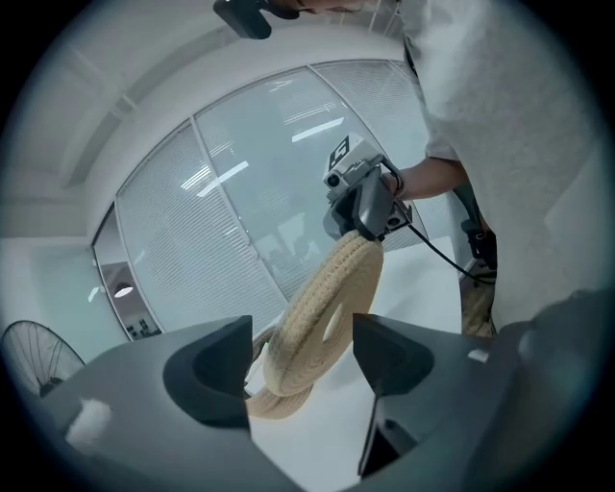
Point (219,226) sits 0.82 m from the camera.
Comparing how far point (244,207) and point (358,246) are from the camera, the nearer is point (358,246).
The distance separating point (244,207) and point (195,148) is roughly 0.65 m.
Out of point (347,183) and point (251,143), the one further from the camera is point (251,143).
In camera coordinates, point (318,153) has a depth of 0.83 m.
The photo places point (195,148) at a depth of 0.78 m.
